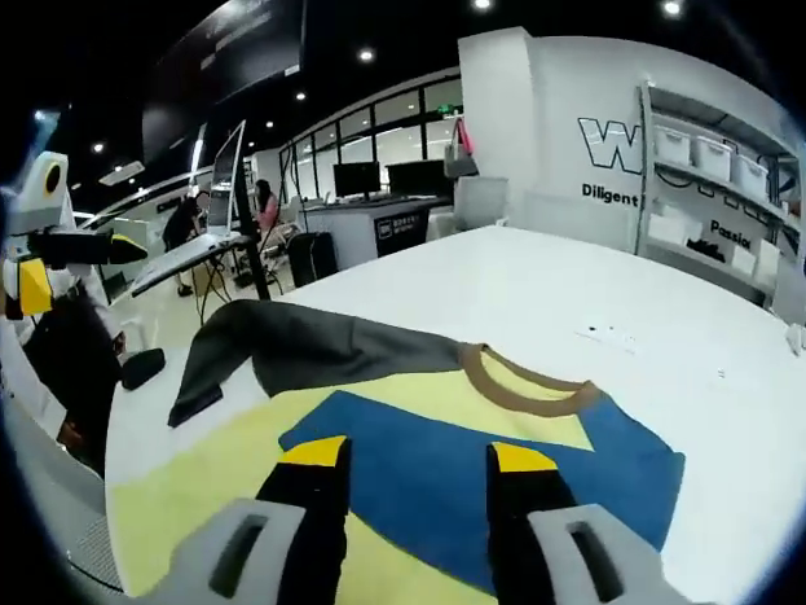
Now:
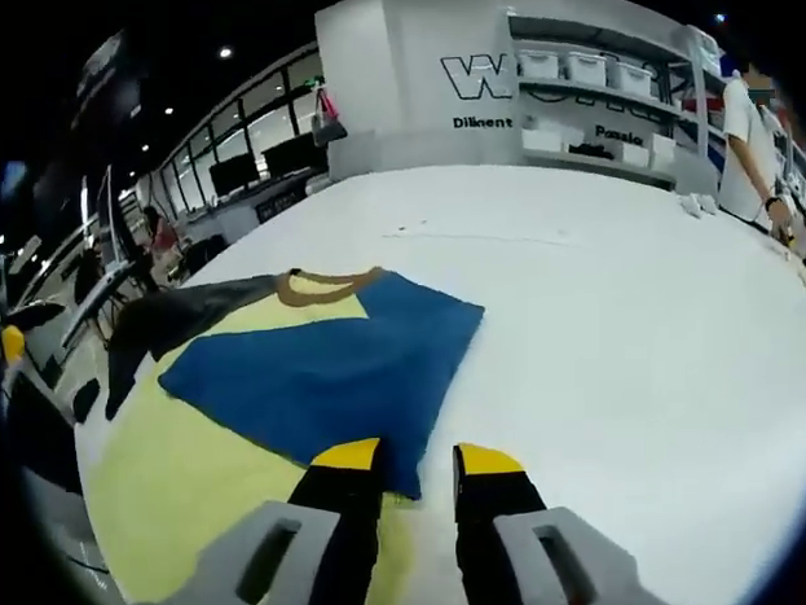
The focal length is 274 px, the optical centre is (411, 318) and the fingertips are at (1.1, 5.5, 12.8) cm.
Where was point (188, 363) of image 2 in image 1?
[324, 426]
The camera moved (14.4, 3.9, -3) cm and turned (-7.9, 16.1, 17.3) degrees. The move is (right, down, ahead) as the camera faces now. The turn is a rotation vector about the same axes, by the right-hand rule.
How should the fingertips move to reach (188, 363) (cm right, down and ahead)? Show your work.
Same point in image 1: (324, 426)
Lens distortion: too large to triangulate
Depth ~ 21.9 cm
Right of the camera ~ -24.0 cm
Down from the camera ~ 4.8 cm
From the fingertips = (right, down, depth) - fingertips = (-24.0, 4.8, 21.9) - (1.1, 5.5, 12.8) = (-25.1, -0.7, 9.1) cm
Would the fingertips close on that exact spot? no
